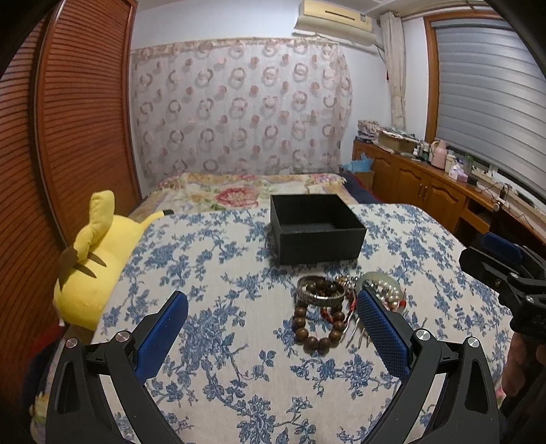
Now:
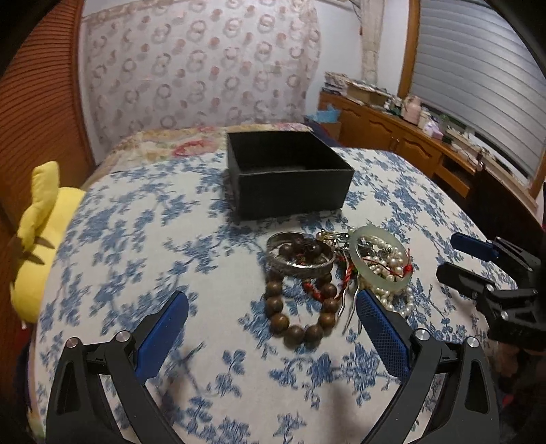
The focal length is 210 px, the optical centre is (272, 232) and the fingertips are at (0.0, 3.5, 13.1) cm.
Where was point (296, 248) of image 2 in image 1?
[318, 286]
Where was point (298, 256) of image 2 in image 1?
[320, 292]
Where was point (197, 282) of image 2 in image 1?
[246, 305]
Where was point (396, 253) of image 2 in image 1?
[394, 291]
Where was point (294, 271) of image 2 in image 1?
[315, 300]
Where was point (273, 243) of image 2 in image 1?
[302, 282]
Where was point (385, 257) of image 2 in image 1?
[385, 294]
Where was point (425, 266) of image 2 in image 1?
[422, 303]
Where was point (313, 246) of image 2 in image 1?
[331, 285]
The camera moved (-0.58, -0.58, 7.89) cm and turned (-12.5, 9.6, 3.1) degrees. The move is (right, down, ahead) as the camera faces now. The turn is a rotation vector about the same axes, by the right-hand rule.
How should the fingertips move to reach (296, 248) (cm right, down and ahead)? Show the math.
Match in image 1: (318, 286)
Lens distortion: too large to triangulate
Depth ≈ 18.8 cm
Right of the camera = (x − centre x) × depth ÷ focal length = (296 − 272) × 18.8 ÷ 210 = 2.1 cm
Down from the camera = (y − centre y) × depth ÷ focal length = (248 − 232) × 18.8 ÷ 210 = 1.4 cm
From the fingertips = (right, down, depth) − fingertips = (2.1, 1.4, 18.8) − (0.0, 3.5, 13.1) = (2.1, -2.1, 5.7) cm
Would closing now pinch that exact spot? no
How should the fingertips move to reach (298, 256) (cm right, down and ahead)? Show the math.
Match in image 1: (320, 292)
Lens distortion: too large to triangulate
Depth ≈ 18.5 cm
Right of the camera = (x − centre x) × depth ÷ focal length = (298 − 272) × 18.5 ÷ 210 = 2.3 cm
Down from the camera = (y − centre y) × depth ÷ focal length = (256 − 232) × 18.5 ÷ 210 = 2.1 cm
From the fingertips = (right, down, depth) − fingertips = (2.3, 2.1, 18.5) − (0.0, 3.5, 13.1) = (2.3, -1.4, 5.4) cm
Would closing now pinch that exact spot? no
